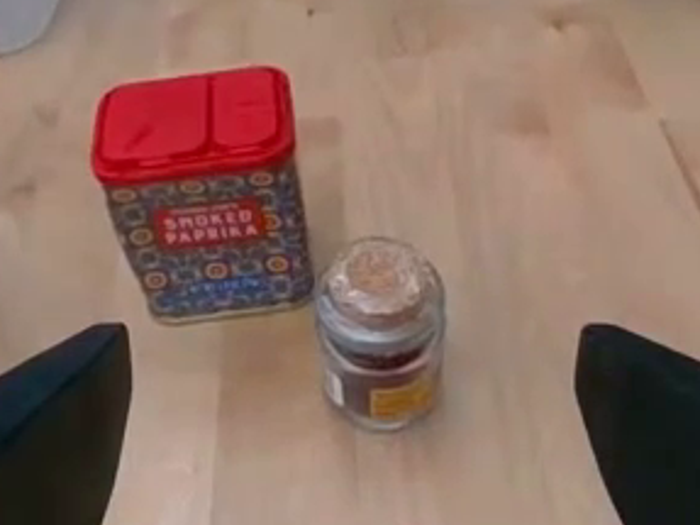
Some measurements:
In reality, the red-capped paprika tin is 6.3 centimetres wide.
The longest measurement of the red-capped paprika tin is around 8.9 centimetres.
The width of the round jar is 3.7 centimetres.
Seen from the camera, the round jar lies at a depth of 22.4 centimetres.
